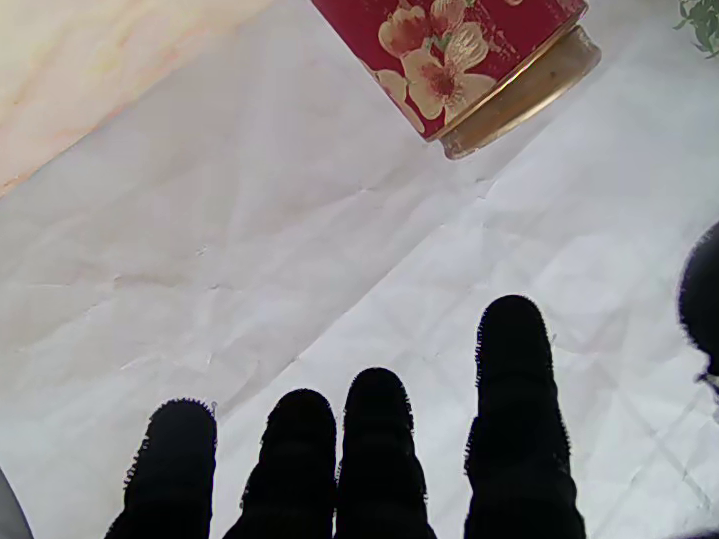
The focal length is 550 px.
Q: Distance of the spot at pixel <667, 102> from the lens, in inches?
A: 25.3
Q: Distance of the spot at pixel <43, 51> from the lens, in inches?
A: 10.9
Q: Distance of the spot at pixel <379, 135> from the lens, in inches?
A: 20.2
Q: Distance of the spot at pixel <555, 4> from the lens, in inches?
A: 10.7
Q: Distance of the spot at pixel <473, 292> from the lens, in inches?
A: 19.8
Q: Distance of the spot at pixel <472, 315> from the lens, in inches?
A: 19.5
